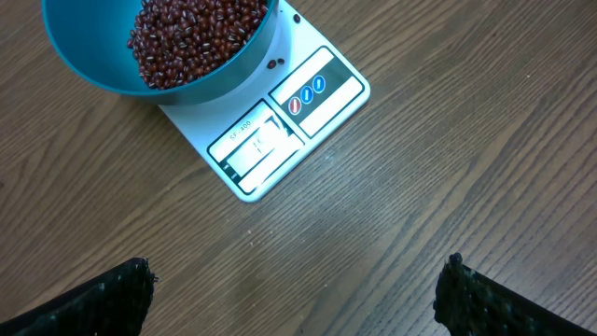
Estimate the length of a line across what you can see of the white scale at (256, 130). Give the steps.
Real span ≈ 15.1 cm
Edge pixels: (204, 158), (331, 45)
Span in the image = √((331 − 204)² + (158 − 45)²) = 170 px
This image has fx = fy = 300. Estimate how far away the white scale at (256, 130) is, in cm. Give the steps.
Depth = focal length × real span / span in the image = 300 × 15.1 / 170 = 26.6 cm
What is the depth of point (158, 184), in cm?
28.5
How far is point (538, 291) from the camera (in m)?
0.24
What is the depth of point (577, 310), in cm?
23.6
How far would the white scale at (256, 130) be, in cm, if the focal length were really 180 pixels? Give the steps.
Depth = focal length × real span / span in the image = 180 × 15.1 / 170 = 16.0 cm
